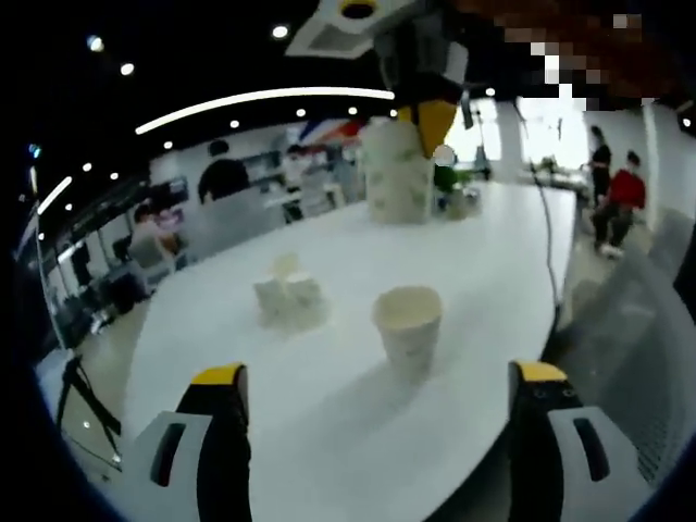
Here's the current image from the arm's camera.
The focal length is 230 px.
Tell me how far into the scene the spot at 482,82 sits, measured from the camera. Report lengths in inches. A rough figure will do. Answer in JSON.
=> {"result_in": 128}
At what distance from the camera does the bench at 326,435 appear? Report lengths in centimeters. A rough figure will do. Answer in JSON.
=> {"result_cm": 19}
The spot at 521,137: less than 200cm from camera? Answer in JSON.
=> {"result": false}
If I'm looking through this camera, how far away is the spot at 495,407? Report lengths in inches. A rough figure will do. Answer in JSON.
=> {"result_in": 7}
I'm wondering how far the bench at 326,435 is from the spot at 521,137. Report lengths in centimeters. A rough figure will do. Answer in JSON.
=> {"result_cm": 573}
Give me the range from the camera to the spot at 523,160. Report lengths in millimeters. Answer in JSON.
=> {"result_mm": 3911}
